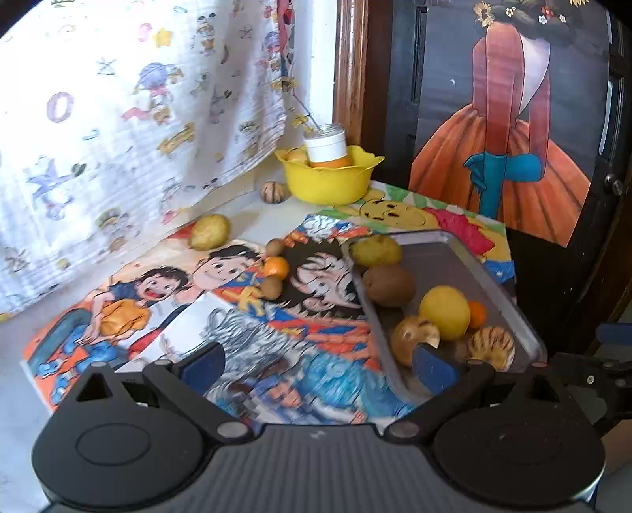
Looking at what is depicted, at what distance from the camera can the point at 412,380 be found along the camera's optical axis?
0.262 metres

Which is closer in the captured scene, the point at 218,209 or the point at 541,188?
the point at 218,209

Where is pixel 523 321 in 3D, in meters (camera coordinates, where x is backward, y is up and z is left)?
(-0.300, -0.061, -0.259)

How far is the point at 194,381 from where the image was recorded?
10.3 centimetres

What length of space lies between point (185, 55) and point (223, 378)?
391 millimetres

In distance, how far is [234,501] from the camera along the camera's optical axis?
3.8cm

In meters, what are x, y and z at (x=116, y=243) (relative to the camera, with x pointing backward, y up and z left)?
(-0.309, 0.039, 0.259)

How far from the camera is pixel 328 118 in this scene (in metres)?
0.660

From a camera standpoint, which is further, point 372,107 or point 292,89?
point 372,107

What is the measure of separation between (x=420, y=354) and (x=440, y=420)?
65 millimetres

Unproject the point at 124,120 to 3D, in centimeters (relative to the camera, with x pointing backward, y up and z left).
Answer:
(-24.7, 17.5, 22.2)

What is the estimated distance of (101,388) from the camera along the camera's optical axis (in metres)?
0.072

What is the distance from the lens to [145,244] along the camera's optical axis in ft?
1.297

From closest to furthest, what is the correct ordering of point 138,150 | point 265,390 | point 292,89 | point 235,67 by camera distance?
point 265,390 < point 138,150 < point 235,67 < point 292,89

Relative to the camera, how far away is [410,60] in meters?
0.659

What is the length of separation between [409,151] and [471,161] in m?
0.197

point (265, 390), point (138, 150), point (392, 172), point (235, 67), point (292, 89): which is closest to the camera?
point (265, 390)

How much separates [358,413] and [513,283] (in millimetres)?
312

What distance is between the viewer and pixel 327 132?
1.680 ft

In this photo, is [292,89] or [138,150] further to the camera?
[292,89]

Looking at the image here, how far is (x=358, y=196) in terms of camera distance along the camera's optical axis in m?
0.581

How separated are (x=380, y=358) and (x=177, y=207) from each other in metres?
0.357

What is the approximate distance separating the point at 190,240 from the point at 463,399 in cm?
43.6
